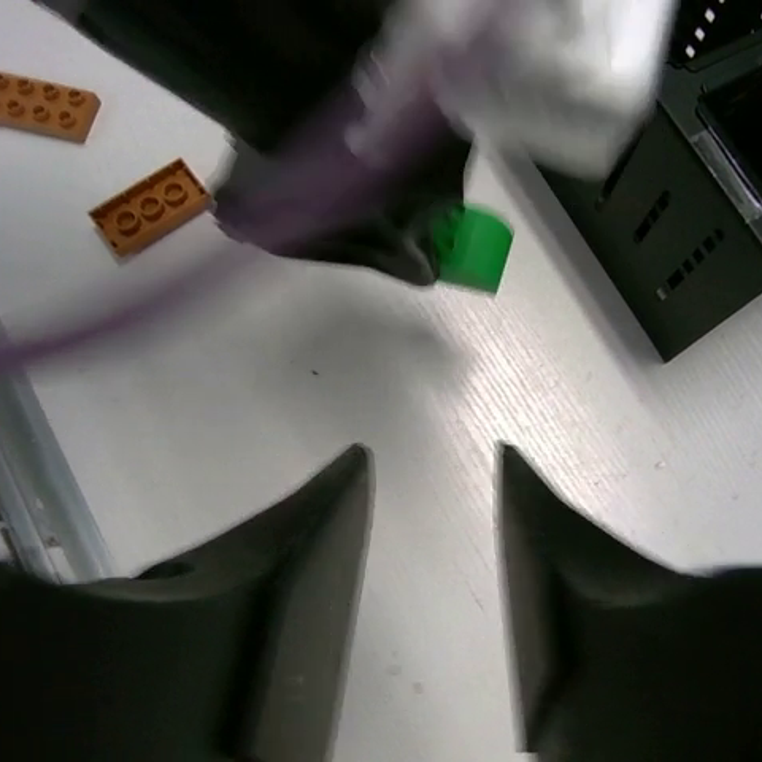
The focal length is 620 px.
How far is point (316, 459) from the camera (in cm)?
34.8
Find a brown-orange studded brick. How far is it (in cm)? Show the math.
Location: (26, 103)
Endpoints: (33, 133), (43, 81)
Apparent size = sqrt((43 - 33)**2 + (133 - 81)**2) = 53 px
True size ~ 3.3 cm
Distance from the camera = focal length * true size / apparent size = 620 * 3.3 / 53 = 38.6 cm
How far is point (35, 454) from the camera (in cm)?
34.0
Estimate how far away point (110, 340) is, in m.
0.357
